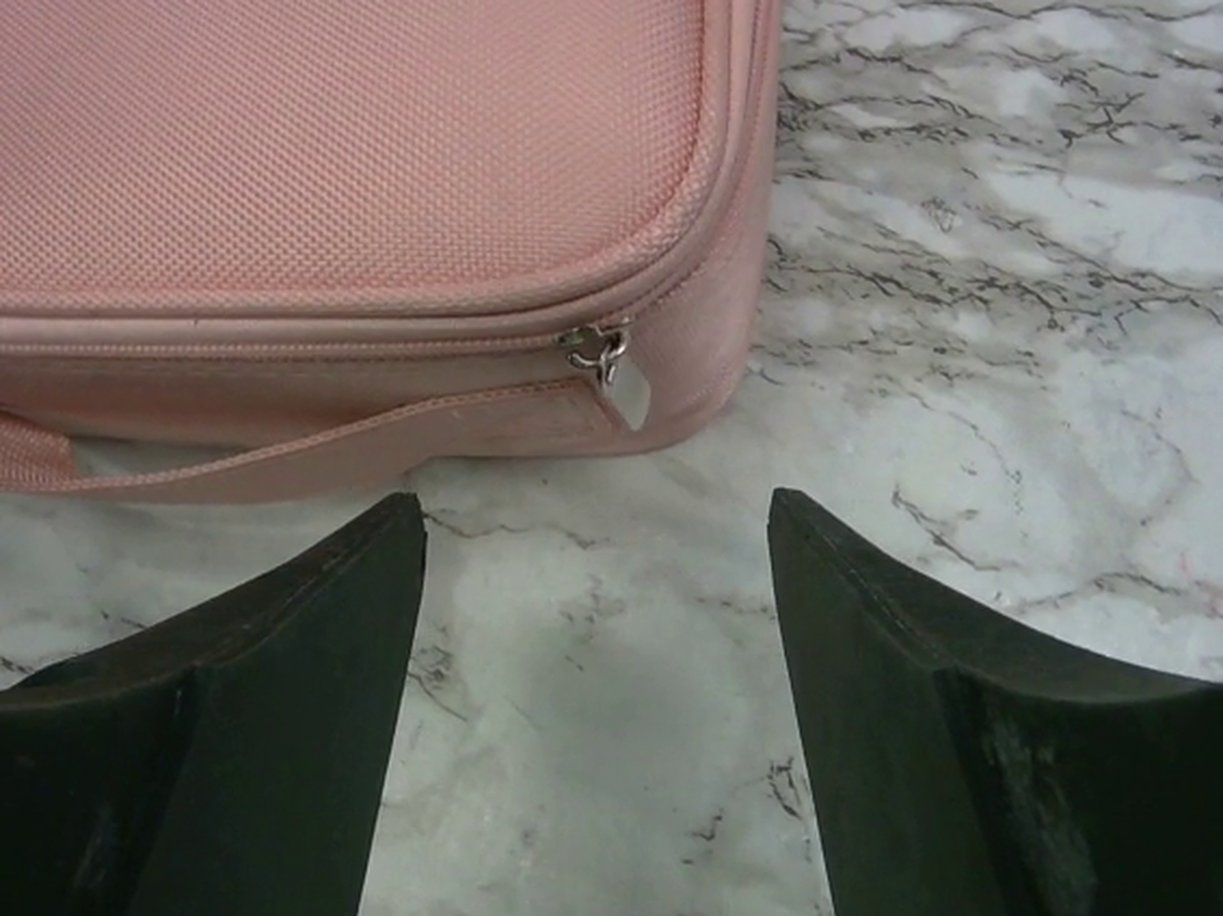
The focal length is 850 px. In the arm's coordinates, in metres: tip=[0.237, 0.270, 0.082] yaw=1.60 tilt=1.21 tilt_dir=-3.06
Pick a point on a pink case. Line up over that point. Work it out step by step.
Pink case: at (336, 180)
Where the gripper would land: (638, 569)
Offset right in the image ≈ -0.038 m
Offset up in the image ≈ 0.050 m
Image right, in the arm's axes = (cos(yaw), sin(yaw)) = (cos(1.60), sin(1.60)) = (-0.029, 1.000)
Image up, in the arm's axes = (-sin(yaw), cos(yaw)) = (-1.000, -0.029)
Move = offset right * image right + offset up * image up = -0.038 * (-0.029, 1.000) + 0.050 * (-1.000, -0.029) = (-0.049, -0.039) m
Goal = tip + move = (0.237, 0.270) + (-0.049, -0.039) = (0.188, 0.231) m
Distance to move = sqrt((-0.049)^2 + (-0.039)^2) = 0.063 m
Lined up before the move (within 0.02 m)? 0.063 >= 0.02, so no
